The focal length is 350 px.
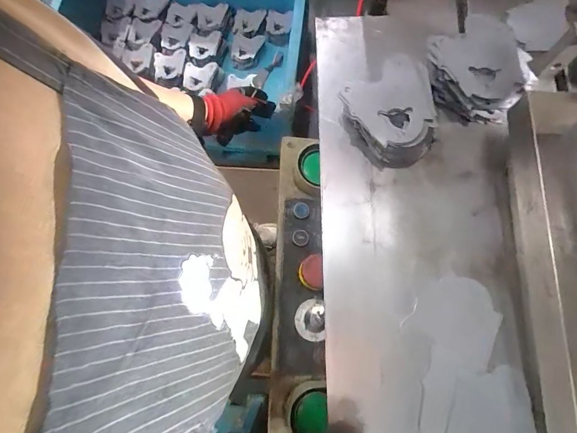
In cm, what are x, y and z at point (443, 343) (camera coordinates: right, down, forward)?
(22.8, 18.5, 50.6)

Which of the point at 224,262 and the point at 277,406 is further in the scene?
the point at 277,406

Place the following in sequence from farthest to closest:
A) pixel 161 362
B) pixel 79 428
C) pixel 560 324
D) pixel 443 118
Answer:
pixel 443 118
pixel 560 324
pixel 161 362
pixel 79 428

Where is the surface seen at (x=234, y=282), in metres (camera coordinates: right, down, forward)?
(-0.049, 0.060, 0.315)

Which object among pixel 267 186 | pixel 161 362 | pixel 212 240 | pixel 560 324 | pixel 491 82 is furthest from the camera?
pixel 267 186

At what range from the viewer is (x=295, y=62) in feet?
5.22

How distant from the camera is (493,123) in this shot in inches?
23.30

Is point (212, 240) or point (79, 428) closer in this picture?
point (79, 428)

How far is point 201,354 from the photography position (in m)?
0.26

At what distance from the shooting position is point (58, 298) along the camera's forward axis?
0.624 feet

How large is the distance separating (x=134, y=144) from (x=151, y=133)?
0.068ft

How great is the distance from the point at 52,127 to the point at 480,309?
0.55 meters

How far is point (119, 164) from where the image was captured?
0.763 ft

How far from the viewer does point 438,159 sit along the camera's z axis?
1.921 ft

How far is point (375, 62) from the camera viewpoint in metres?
0.60

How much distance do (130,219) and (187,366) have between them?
0.11 meters

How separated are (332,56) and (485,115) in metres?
0.28

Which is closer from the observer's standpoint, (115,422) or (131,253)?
(115,422)

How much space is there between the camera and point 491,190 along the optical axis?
0.55 metres

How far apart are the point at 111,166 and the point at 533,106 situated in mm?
484

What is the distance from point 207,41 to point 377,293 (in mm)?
1442

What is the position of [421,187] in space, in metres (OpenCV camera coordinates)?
(0.224, -0.050, 0.583)

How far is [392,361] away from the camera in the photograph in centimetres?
51.8
